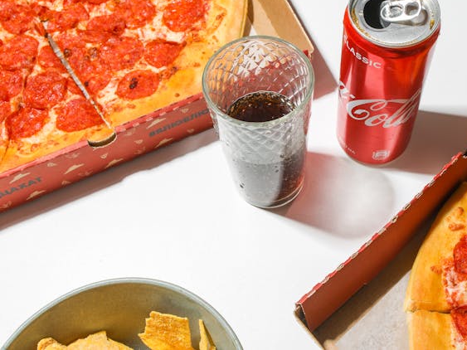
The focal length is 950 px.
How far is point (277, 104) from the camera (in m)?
0.656
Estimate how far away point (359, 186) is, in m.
0.691
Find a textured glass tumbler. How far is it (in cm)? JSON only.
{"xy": [250, 131], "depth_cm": 60.1}
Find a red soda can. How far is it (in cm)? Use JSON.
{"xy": [383, 66], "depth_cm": 58.5}
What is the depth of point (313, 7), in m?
0.788
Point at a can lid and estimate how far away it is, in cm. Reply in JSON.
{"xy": [394, 12], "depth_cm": 58.1}
